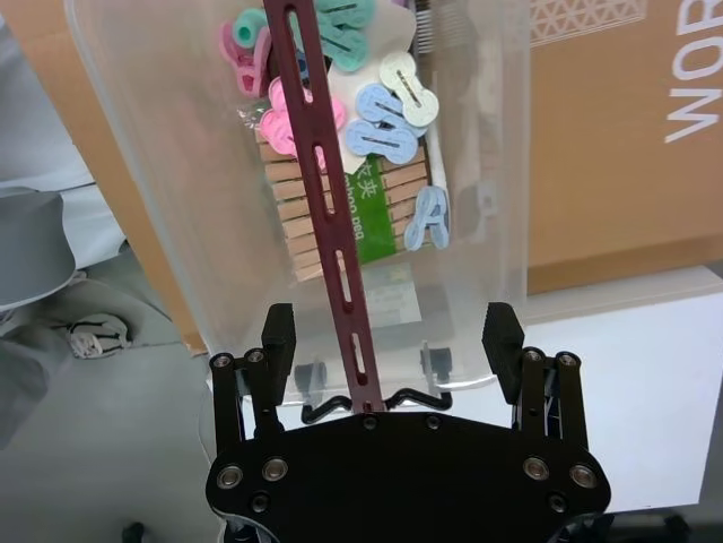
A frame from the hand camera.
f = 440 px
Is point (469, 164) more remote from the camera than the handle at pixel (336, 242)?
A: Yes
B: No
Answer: A
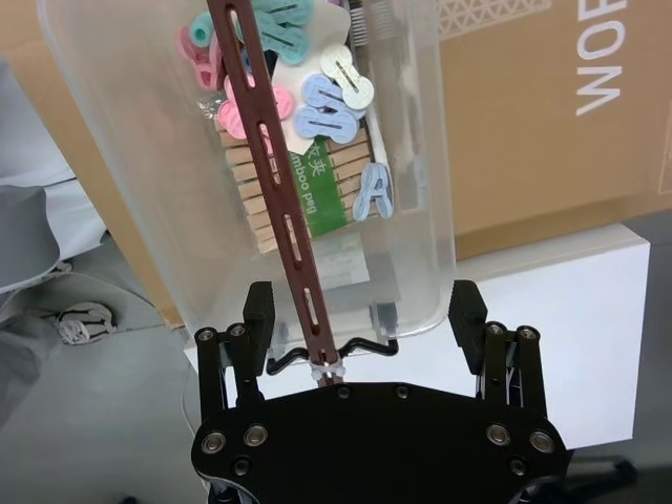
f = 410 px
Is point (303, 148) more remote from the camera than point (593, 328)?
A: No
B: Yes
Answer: A
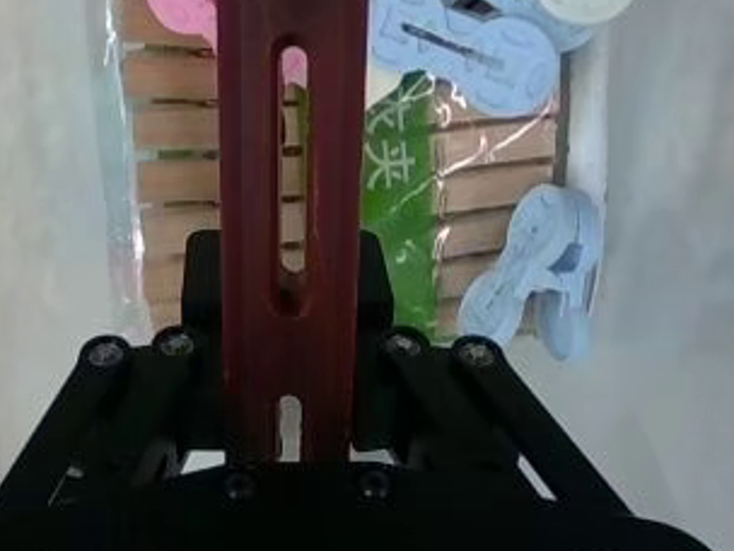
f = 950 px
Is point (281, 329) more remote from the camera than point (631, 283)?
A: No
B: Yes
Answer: A
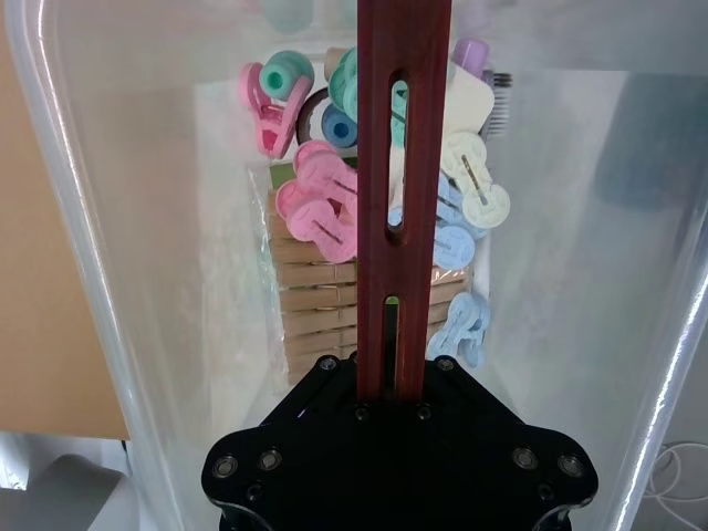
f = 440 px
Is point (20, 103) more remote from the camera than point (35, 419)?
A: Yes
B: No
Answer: B
